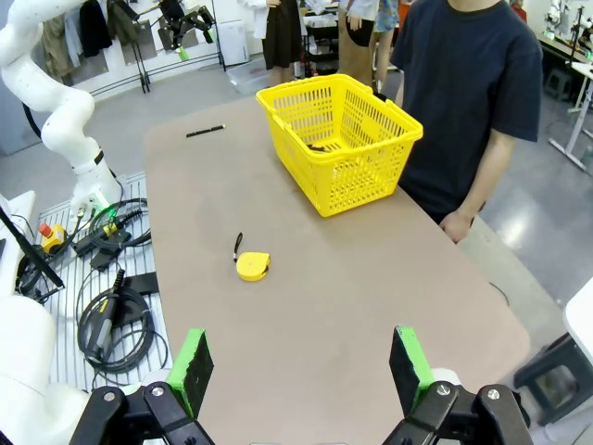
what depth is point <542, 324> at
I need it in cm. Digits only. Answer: 140.3
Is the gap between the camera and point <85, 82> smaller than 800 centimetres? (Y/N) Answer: Y.
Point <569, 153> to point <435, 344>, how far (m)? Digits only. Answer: 3.184
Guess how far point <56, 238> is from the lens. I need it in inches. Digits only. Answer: 34.5
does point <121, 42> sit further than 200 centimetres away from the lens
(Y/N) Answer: Y.
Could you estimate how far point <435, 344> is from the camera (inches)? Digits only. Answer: 20.4
